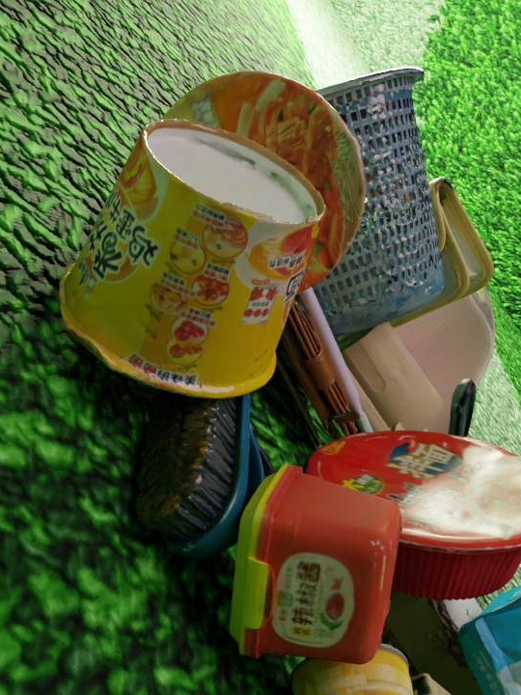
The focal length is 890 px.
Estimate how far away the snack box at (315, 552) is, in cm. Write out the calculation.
Edges: (301, 468), (301, 657)
True size across the line of sight ≈ 10.2 cm
Size in pixels = 657 - 468 = 189 px
Depth = focal length · true size / size in pixels = 890 · 10.2 / 189 = 48.0 cm
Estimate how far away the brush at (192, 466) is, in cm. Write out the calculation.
Edges: (195, 398), (195, 558)
True size across the line of sight ≈ 9.2 cm
Size in pixels = 558 - 398 = 160 px
Depth = focal length · true size / size in pixels = 890 · 9.2 / 160 = 51.2 cm
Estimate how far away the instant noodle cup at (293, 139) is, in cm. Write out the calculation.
Edges: (193, 88), (335, 267)
True size across the line of sight ≈ 16.2 cm
Size in pixels = √((335 - 193)² + (267 - 88)²) = 228 px
Depth = focal length · true size / size in pixels = 890 · 16.2 / 228 = 63.2 cm
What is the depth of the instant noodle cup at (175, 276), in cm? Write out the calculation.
Edges: (229, 132), (148, 385)
True size across the line of sight ≈ 15.1 cm
Size in pixels = √((229 - 148)² + (385 - 132)²) = 266 px
Depth = focal length · true size / size in pixels = 890 · 15.1 / 266 = 50.5 cm
